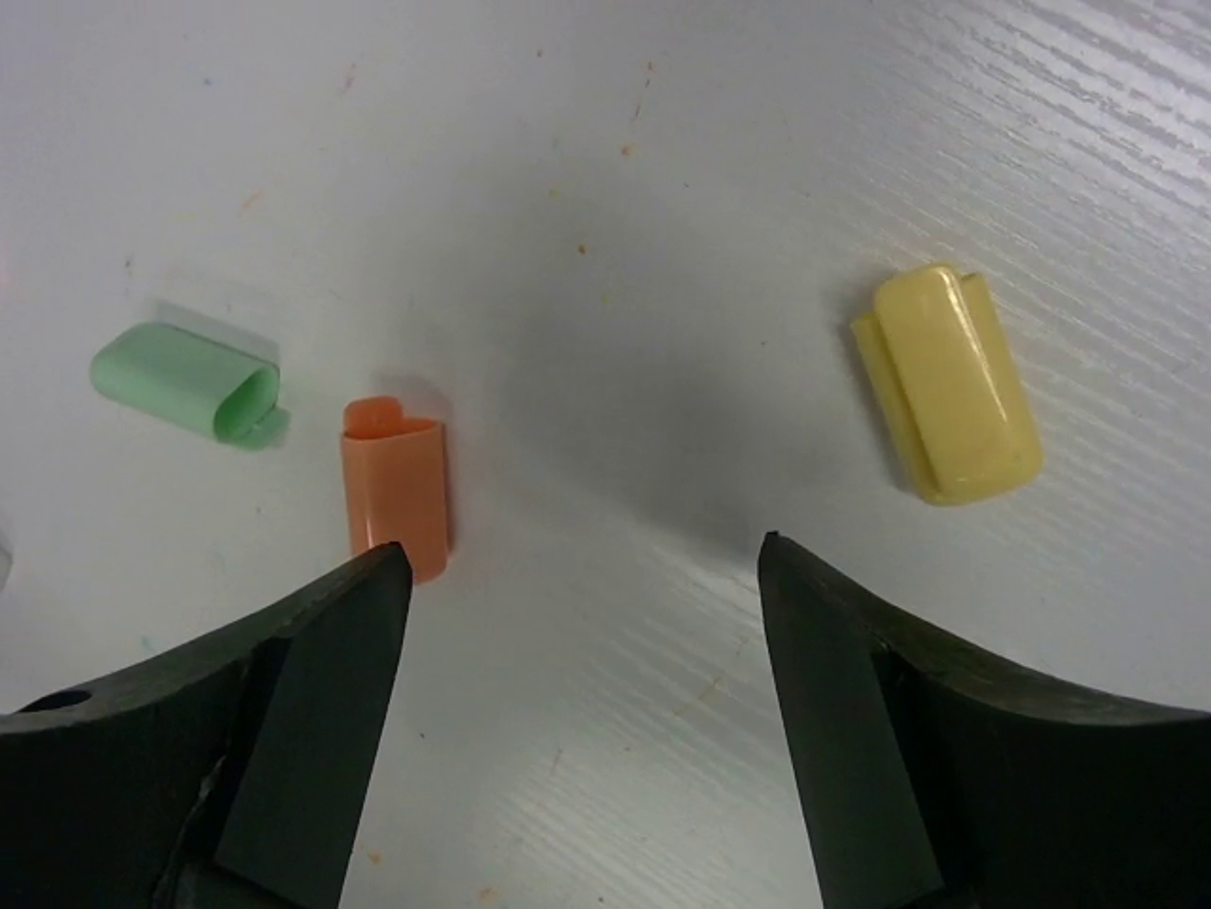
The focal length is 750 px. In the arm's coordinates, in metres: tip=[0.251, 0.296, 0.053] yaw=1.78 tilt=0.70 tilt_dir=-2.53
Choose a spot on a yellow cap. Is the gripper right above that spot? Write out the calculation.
Yellow cap: at (956, 389)
Spot straight below the gripper: (622, 517)
Offset right in the picture: about 0.066 m
Offset up in the picture: about 0.034 m
Picture right, in the arm's axes = (cos(yaw), sin(yaw)) = (cos(1.78), sin(1.78)) = (-0.208, 0.978)
Picture up, in the arm's axes = (-sin(yaw), cos(yaw)) = (-0.978, -0.208)
Move = offset right * picture right + offset up * picture up = 0.066 * (-0.208, 0.978) + 0.034 * (-0.978, -0.208) = (-0.047, 0.057) m
Target = tip + move = (0.251, 0.296) + (-0.047, 0.057) = (0.204, 0.353) m
Length of the move = sqrt((-0.047)^2 + 0.057^2) = 0.074 m
Lined up (within 0.02 m)? 0.074 >= 0.02, so no
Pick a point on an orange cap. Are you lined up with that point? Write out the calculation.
Orange cap: at (396, 483)
Spot straight below the gripper: (622, 517)
Offset right in the picture: about -0.048 m
Offset up in the picture: about 0.009 m
Picture right, in the arm's axes = (cos(yaw), sin(yaw)) = (cos(1.78), sin(1.78)) = (-0.208, 0.978)
Picture up, in the arm's axes = (-sin(yaw), cos(yaw)) = (-0.978, -0.208)
Move = offset right * picture right + offset up * picture up = -0.048 * (-0.208, 0.978) + 0.009 * (-0.978, -0.208) = (0.001, -0.049) m
Target = tip + move = (0.251, 0.296) + (0.001, -0.049) = (0.252, 0.247) m
Length of the move = sqrt(0.001^2 + (-0.049)^2) = 0.049 m
Lined up (within 0.02 m)? 0.049 >= 0.02, so no
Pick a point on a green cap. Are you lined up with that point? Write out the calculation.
Green cap: at (192, 381)
Spot straight below the gripper: (622, 517)
Offset right in the picture: about -0.102 m
Offset up in the picture: about 0.032 m
Picture right, in the arm's axes = (cos(yaw), sin(yaw)) = (cos(1.78), sin(1.78)) = (-0.208, 0.978)
Picture up, in the arm's axes = (-sin(yaw), cos(yaw)) = (-0.978, -0.208)
Move = offset right * picture right + offset up * picture up = -0.102 * (-0.208, 0.978) + 0.032 * (-0.978, -0.208) = (-0.010, -0.106) m
Target = tip + move = (0.251, 0.296) + (-0.010, -0.106) = (0.241, 0.190) m
Length of the move = sqrt((-0.010)^2 + (-0.106)^2) = 0.106 m
Lined up (within 0.02 m)? 0.106 >= 0.02, so no
